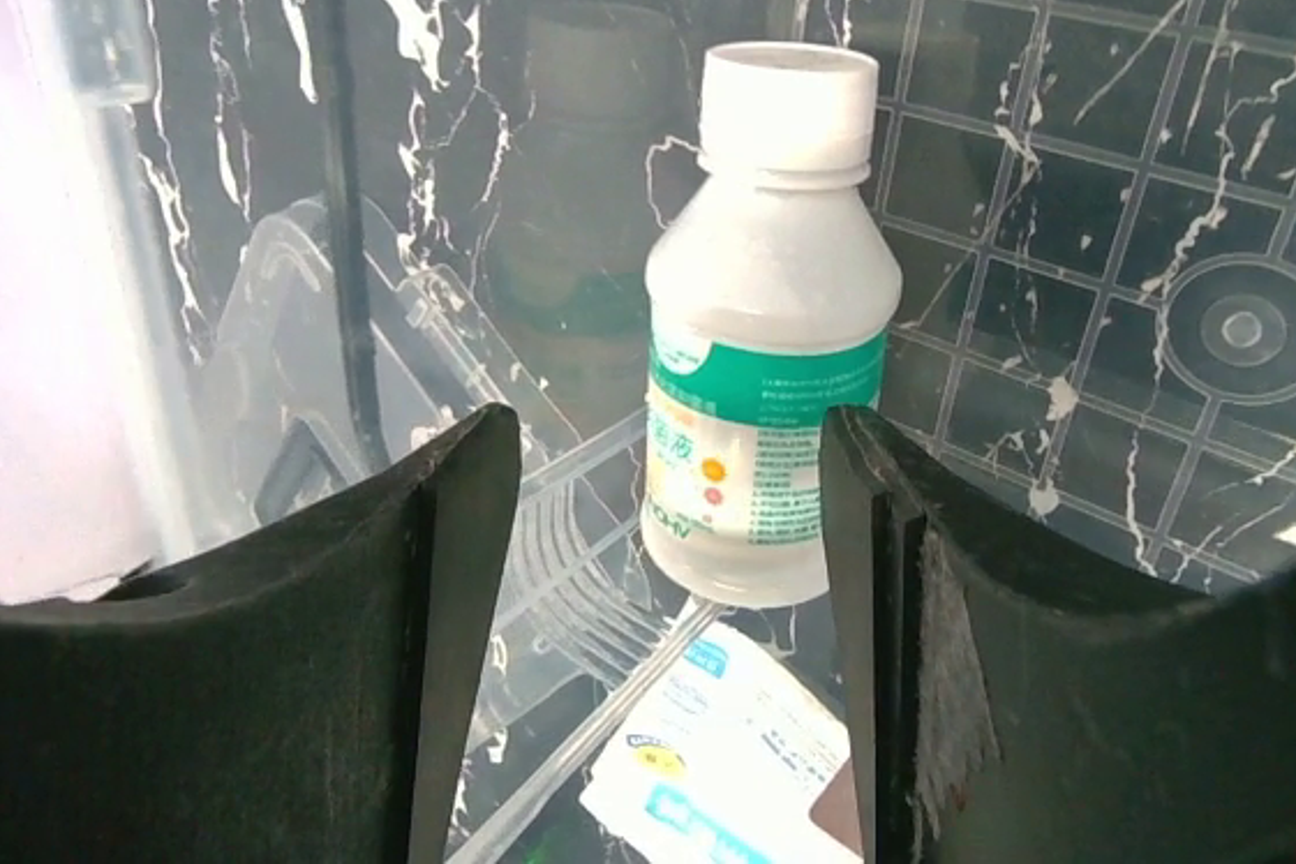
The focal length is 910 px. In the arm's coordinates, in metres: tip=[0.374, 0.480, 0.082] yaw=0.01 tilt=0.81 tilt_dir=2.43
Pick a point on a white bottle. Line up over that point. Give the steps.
White bottle: pixel (775, 276)
Going straight down, the gripper lands at: (705, 398)
Error right in the picture ≈ 0.007 m
Error up in the picture ≈ 0.022 m
Picture right, in the arm's axes = (cos(yaw), sin(yaw)) = (cos(0.01), sin(0.01)) = (1.000, 0.010)
Picture up, in the arm's axes = (-sin(yaw), cos(yaw)) = (-0.010, 1.000)
Move = error right × picture right + error up × picture up = 0.007 × (1.000, 0.010) + 0.022 × (-0.010, 1.000) = (0.007, 0.022) m
Target = tip + move = (0.374, 0.480) + (0.007, 0.022) = (0.381, 0.502) m
Distance to move = √(0.007² + 0.022²) = 0.023 m
Lined up before moving (within 0.02 m)? 0.023 ≥ 0.02, so no
